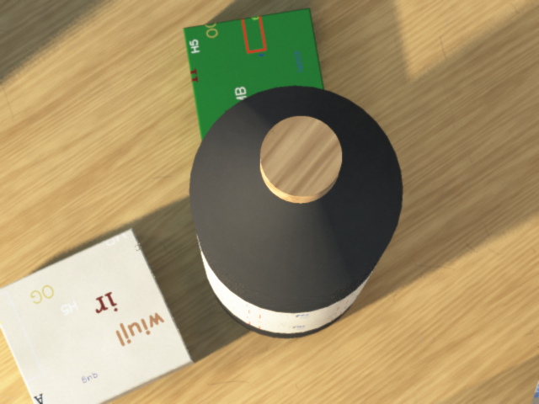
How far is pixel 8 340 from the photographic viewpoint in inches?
35.59

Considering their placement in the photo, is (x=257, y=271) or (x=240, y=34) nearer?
(x=257, y=271)

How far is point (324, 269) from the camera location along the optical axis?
0.69m

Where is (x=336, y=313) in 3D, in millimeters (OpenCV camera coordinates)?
(33, 55, 857)

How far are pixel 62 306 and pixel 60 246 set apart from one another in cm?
4.5

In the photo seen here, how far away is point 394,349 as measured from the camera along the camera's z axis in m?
0.93

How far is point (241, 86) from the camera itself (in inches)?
36.41

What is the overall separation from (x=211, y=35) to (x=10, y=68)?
116mm

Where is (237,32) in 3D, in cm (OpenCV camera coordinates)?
(-1.7, -9.1, 92.9)

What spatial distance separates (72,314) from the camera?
2.974 feet

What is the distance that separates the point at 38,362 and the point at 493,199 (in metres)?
0.26

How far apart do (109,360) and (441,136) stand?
0.720 ft

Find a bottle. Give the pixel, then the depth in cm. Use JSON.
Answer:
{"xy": [293, 207], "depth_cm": 65.2}

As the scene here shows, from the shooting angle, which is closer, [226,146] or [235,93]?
[226,146]

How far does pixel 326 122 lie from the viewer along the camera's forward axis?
0.67 m

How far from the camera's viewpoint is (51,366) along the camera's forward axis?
90.2 cm

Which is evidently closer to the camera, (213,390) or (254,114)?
(254,114)

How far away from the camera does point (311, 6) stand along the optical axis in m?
0.96
